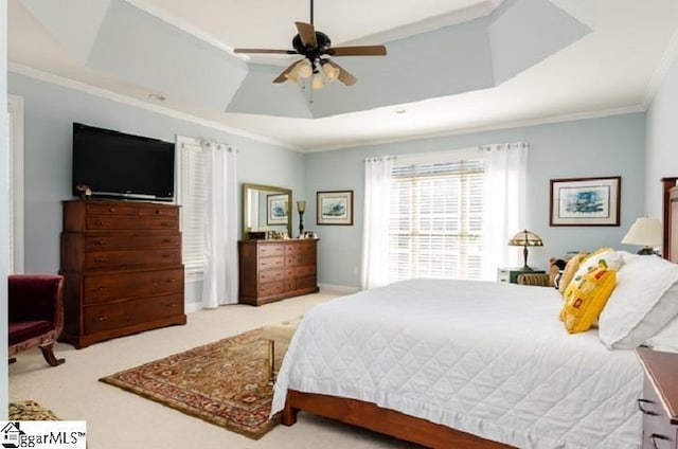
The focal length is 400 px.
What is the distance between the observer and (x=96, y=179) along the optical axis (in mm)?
4242

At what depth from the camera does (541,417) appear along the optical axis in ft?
5.69

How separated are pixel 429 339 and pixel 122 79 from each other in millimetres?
3818

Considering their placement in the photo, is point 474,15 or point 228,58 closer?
point 474,15

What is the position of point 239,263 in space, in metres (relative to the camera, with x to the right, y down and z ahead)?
(-1.50, 0.58, 6.11)

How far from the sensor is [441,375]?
77.4 inches

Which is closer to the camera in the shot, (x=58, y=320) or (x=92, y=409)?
(x=92, y=409)

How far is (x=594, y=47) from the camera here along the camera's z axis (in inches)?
127

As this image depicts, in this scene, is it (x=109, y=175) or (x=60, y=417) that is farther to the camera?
(x=109, y=175)

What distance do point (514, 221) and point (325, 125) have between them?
9.66ft

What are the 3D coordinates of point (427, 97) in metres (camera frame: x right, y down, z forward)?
(0.98, -1.41, 4.50)

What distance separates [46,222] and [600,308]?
15.2 feet

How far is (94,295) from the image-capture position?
12.9ft

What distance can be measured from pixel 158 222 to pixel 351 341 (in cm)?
318

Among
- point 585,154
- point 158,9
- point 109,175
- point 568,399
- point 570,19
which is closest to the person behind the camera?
point 568,399

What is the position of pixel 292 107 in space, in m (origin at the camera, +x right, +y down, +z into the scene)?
(-0.60, -1.52, 5.26)

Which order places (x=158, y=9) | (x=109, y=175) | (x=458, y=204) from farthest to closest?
(x=458, y=204)
(x=109, y=175)
(x=158, y=9)

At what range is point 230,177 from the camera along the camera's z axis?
5.97 metres

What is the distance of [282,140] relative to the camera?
6840 millimetres

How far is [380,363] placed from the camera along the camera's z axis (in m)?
2.13

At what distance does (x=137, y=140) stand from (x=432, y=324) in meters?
4.03

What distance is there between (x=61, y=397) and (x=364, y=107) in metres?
4.06

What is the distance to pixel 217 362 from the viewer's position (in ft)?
11.4
